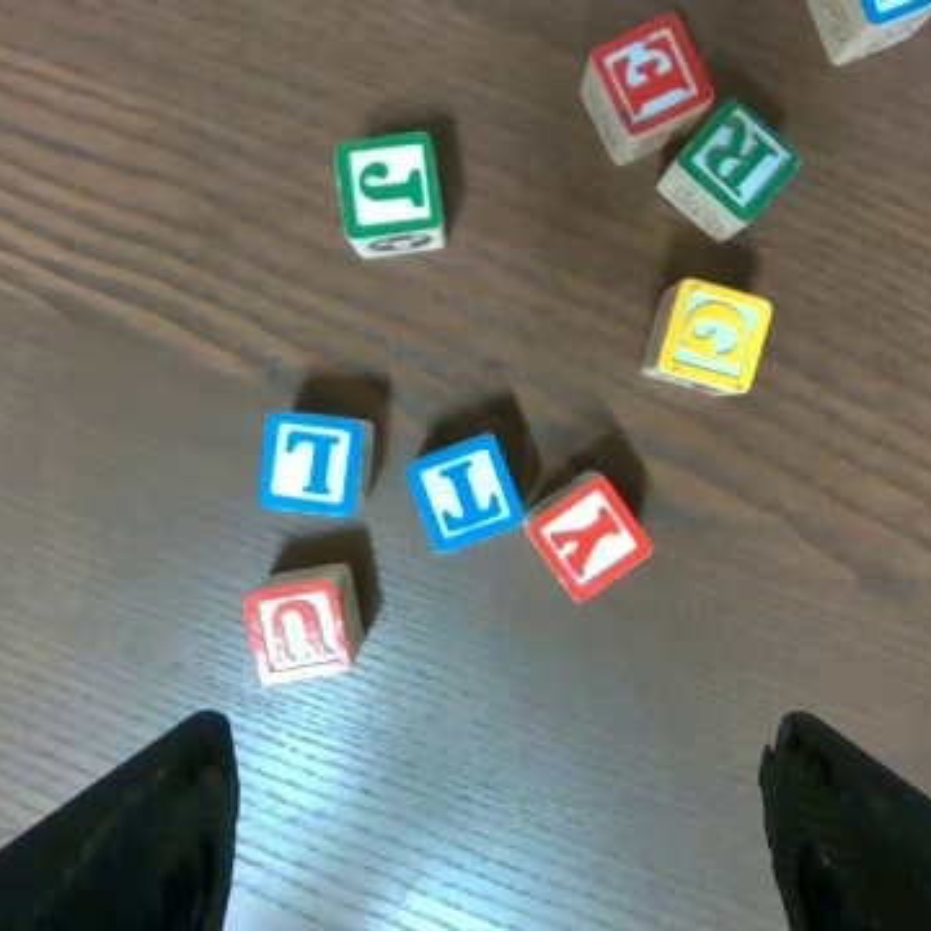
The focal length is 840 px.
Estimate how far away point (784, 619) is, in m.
0.298
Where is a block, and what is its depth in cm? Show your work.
Location: (647, 89)
Opposite edges: (591, 115), (700, 61)
Apparent size = √((700 − 591)² + (115 − 61)²) = 122 px
True size ≈ 3.7 cm
Distance = focal length × true size ÷ apparent size = 840 × 3.7 ÷ 122 = 25.5 cm
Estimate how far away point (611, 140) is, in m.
0.278
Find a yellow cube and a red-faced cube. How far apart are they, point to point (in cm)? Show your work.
Yellow cube: pixel (704, 350), depth ≈ 26.1 cm
Red-faced cube: pixel (301, 609), depth ≈ 26.5 cm
Offset across the image ≈ 15.0 cm
Depth offset = 26.5 − 26.1 = 0.4 cm
Total distance = √(offset across the image² + depth offset²) = √(15.0² + 0.4²) = 15.0 cm
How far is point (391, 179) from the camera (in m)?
0.258
